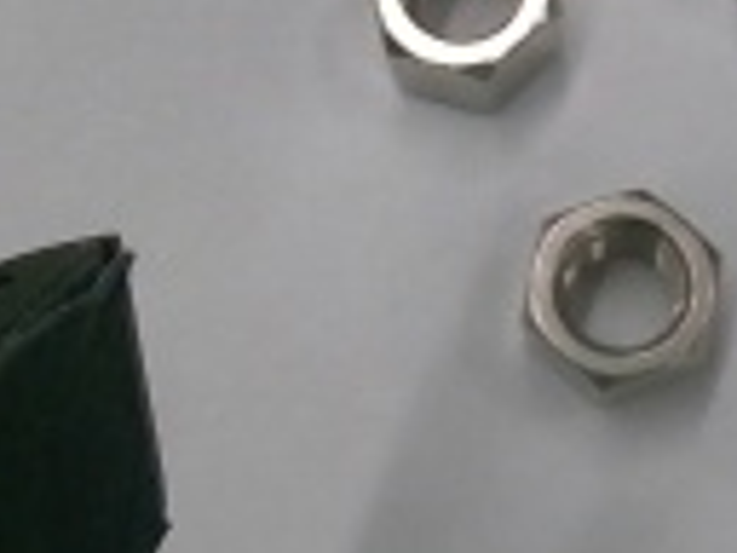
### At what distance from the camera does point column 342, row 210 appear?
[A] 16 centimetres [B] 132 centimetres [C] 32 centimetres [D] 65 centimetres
A

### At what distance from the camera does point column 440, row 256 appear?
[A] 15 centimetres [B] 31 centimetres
A

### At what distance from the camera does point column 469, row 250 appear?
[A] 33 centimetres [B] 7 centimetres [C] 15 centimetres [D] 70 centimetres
C

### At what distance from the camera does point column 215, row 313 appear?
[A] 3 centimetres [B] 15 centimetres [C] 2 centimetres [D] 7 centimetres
B

